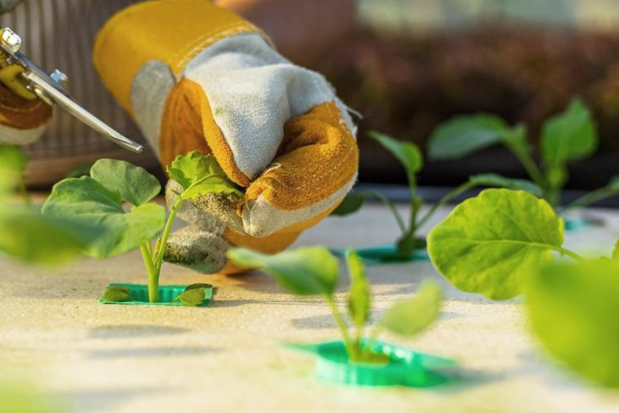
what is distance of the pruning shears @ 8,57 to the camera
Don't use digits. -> Eighty-two centimetres
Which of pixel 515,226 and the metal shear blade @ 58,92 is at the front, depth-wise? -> Pixel 515,226
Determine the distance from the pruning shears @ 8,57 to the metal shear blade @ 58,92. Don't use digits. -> Three centimetres
